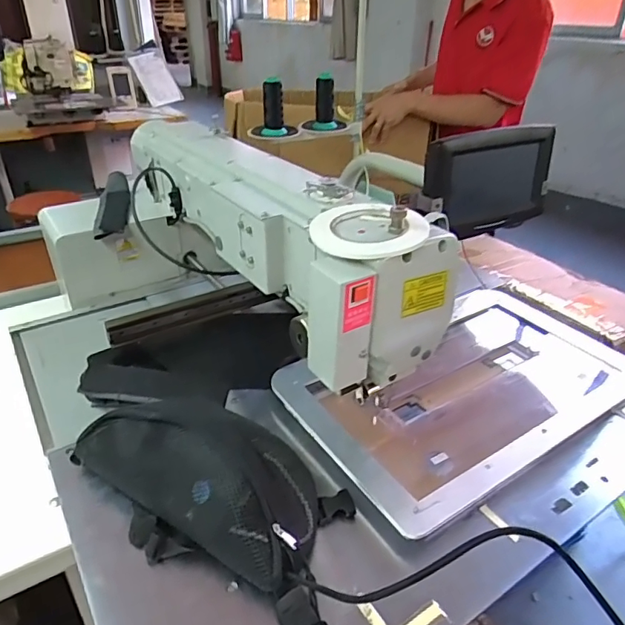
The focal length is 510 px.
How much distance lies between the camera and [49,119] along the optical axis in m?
2.276

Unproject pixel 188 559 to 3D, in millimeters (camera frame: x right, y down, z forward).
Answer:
(-117, 233, 478)

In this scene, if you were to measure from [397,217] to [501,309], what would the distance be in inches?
15.41

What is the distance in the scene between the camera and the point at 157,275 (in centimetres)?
91.8

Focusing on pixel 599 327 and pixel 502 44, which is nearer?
pixel 599 327

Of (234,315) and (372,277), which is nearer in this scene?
(372,277)

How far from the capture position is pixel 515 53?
1.263 meters

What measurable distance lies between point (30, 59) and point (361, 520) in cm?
241.9

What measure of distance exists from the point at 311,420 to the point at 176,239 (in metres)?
0.476

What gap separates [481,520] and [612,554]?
1153mm

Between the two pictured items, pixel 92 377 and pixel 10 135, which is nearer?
pixel 92 377

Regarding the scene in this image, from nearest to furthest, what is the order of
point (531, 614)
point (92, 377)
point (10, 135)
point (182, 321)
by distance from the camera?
point (92, 377) < point (182, 321) < point (531, 614) < point (10, 135)

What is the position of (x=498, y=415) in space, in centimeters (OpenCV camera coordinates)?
(24.3, 13.5, 66.3)

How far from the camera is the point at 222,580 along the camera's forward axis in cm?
46.4

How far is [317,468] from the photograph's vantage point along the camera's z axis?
60.5cm

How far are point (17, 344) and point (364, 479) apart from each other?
0.584 meters

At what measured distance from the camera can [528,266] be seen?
1174mm

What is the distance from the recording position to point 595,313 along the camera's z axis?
3.416 ft

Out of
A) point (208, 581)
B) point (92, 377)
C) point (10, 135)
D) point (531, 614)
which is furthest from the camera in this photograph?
point (10, 135)

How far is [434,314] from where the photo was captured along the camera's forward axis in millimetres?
536

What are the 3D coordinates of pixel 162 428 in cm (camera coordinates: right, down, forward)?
(-15.3, 11.8, 51.5)

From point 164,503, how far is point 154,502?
0.012 metres

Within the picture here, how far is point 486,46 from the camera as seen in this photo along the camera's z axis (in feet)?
4.321
